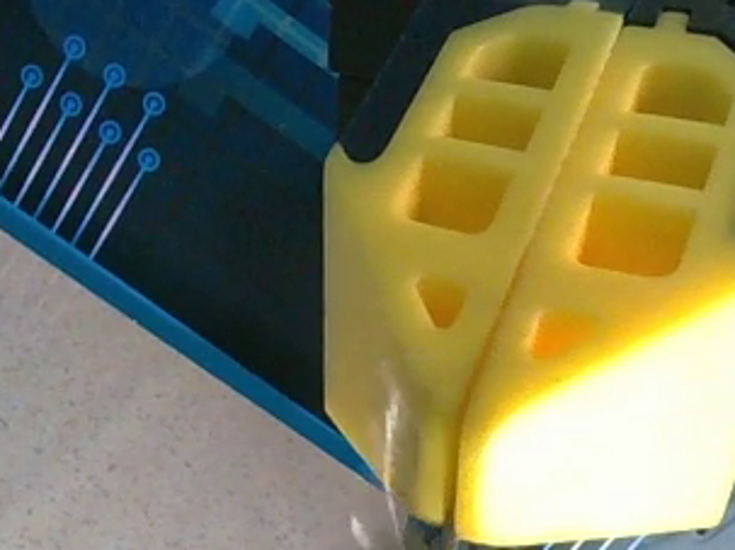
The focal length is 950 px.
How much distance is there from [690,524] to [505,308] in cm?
3.3

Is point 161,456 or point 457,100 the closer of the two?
point 457,100

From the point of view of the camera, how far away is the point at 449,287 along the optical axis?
93 mm

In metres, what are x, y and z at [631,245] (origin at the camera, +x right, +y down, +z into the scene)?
(0.027, -0.003, 0.097)

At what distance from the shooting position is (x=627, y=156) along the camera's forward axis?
104 millimetres

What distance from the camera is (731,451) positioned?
0.10 metres

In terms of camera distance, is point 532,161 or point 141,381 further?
point 141,381

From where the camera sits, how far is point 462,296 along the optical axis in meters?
0.09

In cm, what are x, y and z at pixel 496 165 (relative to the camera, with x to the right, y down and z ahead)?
(1.4, -1.1, 10.2)

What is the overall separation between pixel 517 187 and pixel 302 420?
26.47 inches

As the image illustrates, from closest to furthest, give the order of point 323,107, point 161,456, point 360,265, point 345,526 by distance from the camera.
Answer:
point 360,265, point 161,456, point 345,526, point 323,107

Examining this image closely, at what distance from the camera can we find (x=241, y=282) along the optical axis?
76.6cm

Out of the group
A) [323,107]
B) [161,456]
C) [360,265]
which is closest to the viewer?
[360,265]

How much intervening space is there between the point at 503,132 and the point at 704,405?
0.127 feet

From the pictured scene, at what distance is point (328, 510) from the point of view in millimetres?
644

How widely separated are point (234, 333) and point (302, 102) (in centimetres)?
19.2

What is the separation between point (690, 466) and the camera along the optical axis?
9.4cm

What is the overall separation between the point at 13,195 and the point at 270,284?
0.22 metres

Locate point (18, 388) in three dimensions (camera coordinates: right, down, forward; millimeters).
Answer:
(-204, 67, 554)

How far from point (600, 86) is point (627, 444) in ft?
0.14

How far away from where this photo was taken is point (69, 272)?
74.1 cm

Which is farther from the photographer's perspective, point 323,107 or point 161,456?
point 323,107

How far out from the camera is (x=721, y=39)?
0.12 meters
